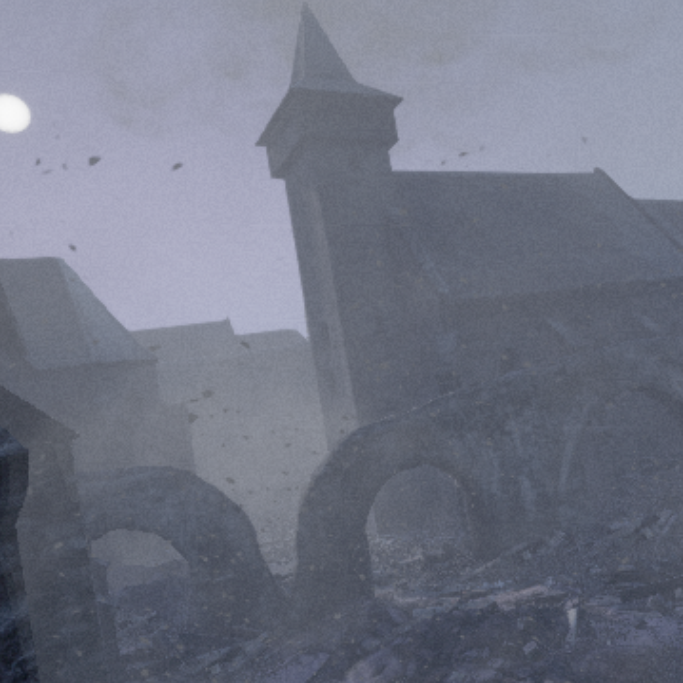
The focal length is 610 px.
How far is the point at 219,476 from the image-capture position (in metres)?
38.6

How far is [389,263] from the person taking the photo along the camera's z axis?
21722 millimetres

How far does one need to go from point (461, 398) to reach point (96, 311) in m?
16.8

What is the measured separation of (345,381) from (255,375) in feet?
79.5

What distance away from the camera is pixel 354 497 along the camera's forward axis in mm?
13720

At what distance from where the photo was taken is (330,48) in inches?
928

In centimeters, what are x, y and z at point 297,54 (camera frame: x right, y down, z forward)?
(-158, -1130, 2383)

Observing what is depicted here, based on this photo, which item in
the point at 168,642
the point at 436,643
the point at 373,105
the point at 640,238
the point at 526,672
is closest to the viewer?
the point at 526,672

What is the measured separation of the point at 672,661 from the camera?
8.50 m

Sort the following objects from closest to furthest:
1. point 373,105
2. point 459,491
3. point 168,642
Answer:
point 168,642, point 459,491, point 373,105

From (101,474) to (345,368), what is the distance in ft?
28.9

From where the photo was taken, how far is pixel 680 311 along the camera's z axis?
76.7ft

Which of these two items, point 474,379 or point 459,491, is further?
point 474,379

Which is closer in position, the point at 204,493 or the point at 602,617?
the point at 602,617

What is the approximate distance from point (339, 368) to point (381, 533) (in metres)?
5.62

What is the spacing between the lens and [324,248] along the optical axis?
838 inches

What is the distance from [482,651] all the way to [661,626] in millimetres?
3015

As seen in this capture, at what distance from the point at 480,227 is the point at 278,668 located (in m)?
16.6

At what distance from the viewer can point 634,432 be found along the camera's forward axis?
70.7 ft

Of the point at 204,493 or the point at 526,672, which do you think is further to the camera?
the point at 204,493

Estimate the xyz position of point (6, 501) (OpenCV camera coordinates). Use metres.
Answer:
(-1.21, 0.58, 2.50)

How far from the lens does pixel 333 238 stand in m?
21.1

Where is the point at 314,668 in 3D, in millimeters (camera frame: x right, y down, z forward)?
(-368, 5706, 11168)
